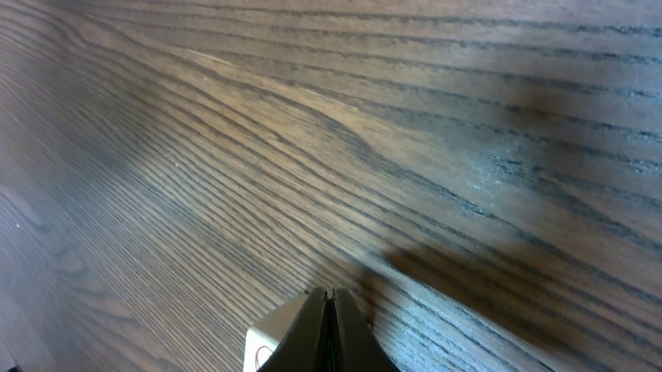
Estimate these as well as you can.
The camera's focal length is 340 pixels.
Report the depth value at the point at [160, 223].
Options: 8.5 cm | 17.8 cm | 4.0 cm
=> 17.8 cm
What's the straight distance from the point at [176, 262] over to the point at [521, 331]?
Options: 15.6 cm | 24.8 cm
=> 15.6 cm
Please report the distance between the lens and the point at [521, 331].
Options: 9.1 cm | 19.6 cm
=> 9.1 cm
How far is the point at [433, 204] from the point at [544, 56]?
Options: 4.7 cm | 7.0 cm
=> 4.7 cm
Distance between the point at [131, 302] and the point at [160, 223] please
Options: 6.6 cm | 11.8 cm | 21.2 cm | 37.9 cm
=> 6.6 cm
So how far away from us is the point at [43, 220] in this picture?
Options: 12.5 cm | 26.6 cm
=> 26.6 cm
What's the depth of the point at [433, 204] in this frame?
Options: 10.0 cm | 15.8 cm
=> 10.0 cm
